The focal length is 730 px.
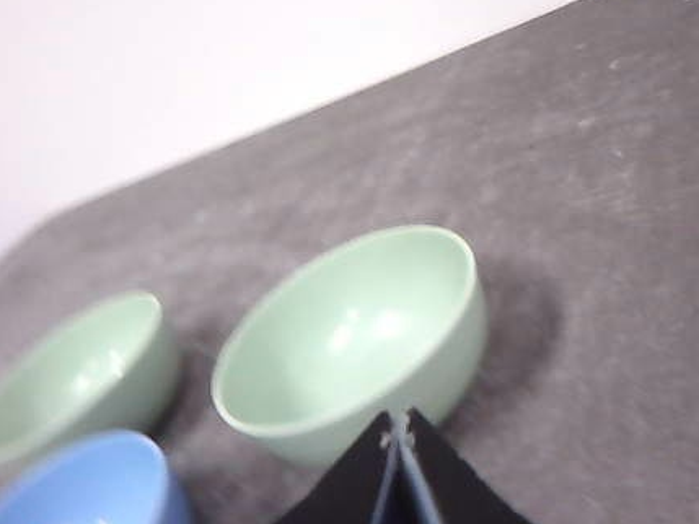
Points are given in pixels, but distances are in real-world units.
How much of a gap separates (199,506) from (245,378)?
71mm

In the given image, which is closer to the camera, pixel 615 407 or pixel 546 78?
pixel 615 407

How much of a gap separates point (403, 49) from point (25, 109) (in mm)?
501

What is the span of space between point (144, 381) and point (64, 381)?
0.11 metres

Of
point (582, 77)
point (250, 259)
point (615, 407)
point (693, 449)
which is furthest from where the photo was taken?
point (250, 259)

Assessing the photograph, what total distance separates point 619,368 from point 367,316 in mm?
146

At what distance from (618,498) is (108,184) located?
888mm

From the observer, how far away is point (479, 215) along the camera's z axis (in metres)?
0.47

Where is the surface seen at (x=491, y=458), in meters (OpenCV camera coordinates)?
(0.058, 0.081, 0.298)

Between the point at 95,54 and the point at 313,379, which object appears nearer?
the point at 313,379

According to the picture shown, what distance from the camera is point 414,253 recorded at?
1.235ft

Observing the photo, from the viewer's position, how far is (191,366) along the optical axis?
0.51 m

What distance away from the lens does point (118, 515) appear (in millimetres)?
368

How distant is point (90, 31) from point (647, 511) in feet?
2.71

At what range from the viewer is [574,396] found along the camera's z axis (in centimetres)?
30.1

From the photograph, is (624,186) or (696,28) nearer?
(624,186)

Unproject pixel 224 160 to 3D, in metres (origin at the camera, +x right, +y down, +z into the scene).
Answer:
(-0.149, -0.121, 0.895)

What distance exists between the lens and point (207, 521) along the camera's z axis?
1.189 feet

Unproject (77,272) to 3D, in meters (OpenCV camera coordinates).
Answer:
(-0.293, 0.012, 0.819)

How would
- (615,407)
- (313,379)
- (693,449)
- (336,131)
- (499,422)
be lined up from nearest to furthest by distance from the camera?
1. (693,449)
2. (615,407)
3. (499,422)
4. (313,379)
5. (336,131)

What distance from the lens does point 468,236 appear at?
45.5 cm

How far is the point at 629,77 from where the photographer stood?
20.49 inches

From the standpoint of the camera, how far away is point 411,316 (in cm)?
38.7
